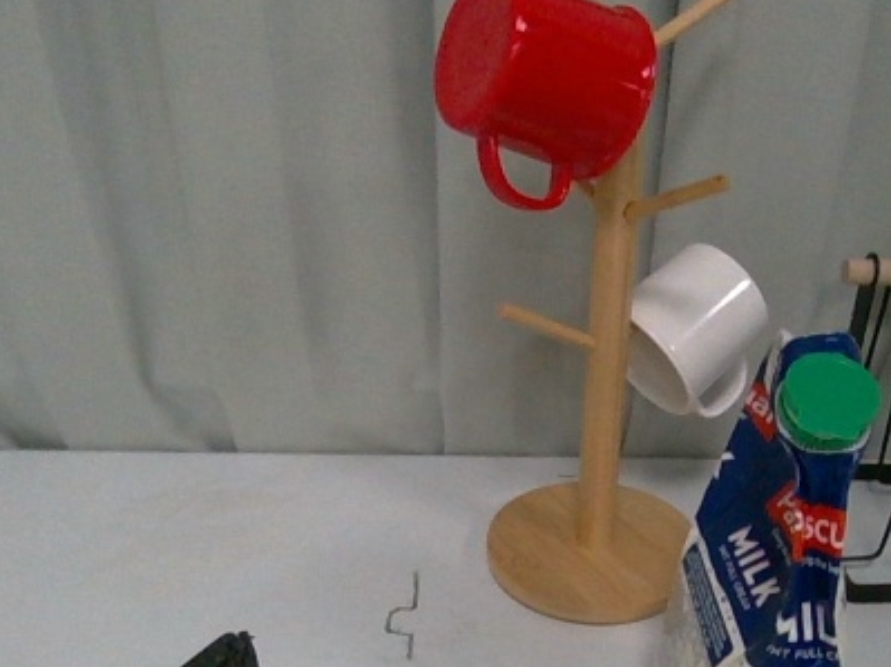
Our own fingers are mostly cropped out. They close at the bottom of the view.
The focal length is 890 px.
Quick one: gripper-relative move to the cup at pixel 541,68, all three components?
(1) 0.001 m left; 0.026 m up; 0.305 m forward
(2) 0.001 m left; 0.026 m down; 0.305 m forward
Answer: 1
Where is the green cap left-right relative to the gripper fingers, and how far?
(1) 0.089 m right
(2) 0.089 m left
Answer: 1
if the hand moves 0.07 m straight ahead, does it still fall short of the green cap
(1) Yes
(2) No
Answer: 1
